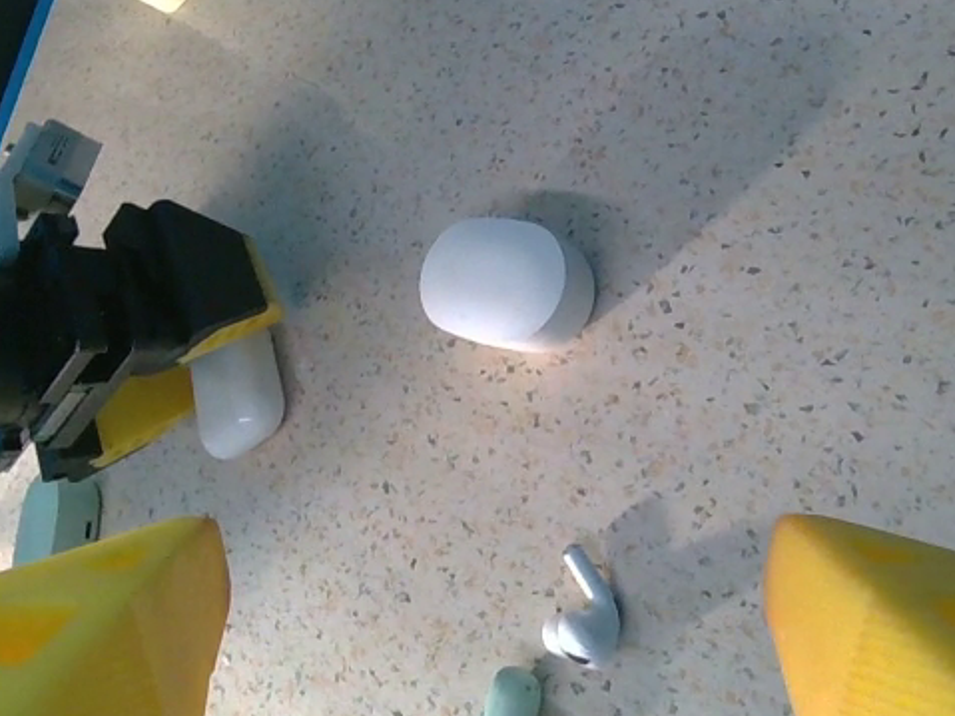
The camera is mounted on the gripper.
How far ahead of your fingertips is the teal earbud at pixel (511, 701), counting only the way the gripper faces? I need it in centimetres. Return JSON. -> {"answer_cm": 7.7}
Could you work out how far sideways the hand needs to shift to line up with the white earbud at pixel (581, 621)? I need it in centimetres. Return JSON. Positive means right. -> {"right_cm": 2.5}
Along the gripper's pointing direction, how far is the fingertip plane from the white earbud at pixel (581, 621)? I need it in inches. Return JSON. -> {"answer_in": 3.2}
